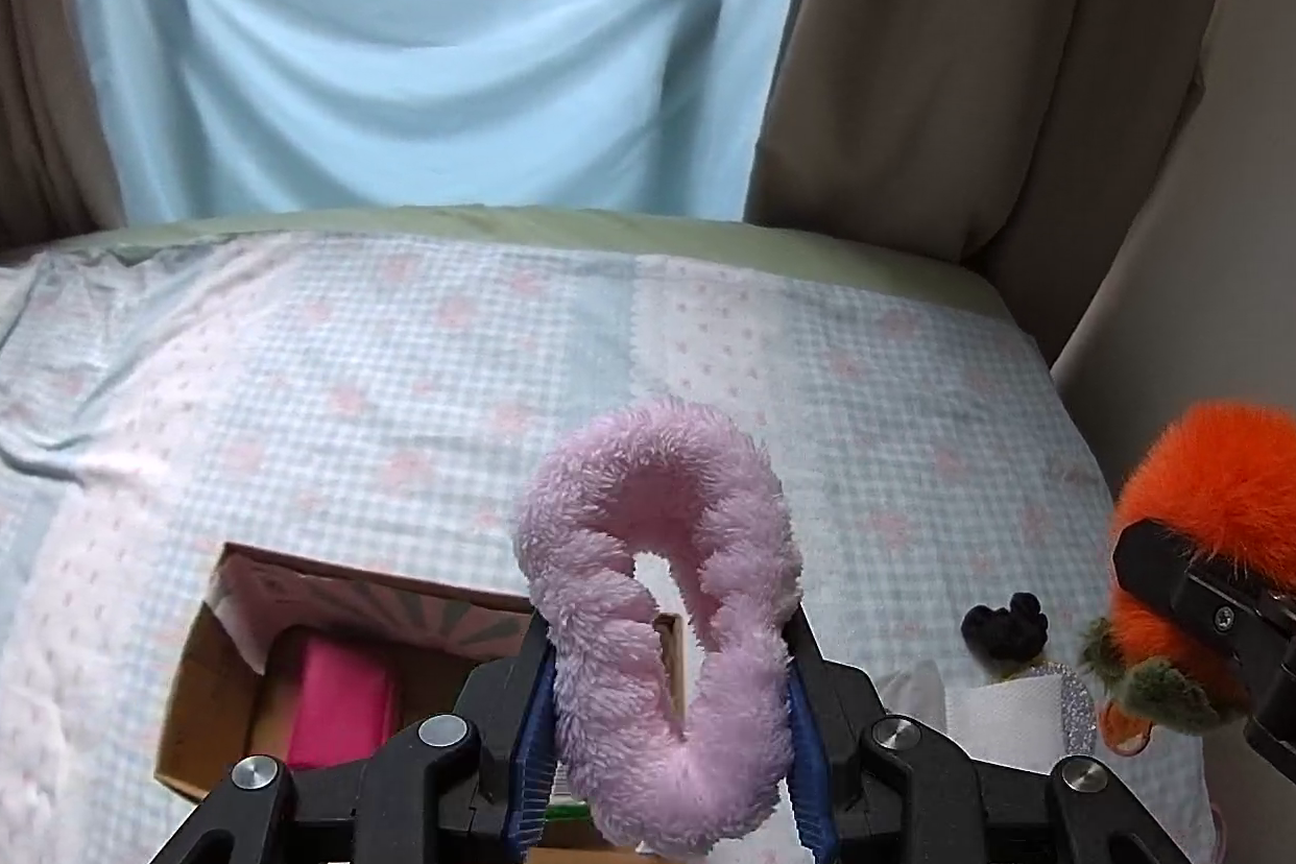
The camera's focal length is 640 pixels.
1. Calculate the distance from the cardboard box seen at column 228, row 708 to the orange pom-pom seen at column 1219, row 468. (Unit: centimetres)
51.2cm.
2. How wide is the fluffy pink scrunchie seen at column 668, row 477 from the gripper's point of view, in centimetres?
3.8cm.
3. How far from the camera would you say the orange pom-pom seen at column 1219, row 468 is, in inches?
3.9in.
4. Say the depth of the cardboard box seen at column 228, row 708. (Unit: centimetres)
33.5cm.
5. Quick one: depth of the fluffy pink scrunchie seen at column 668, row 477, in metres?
0.104m.
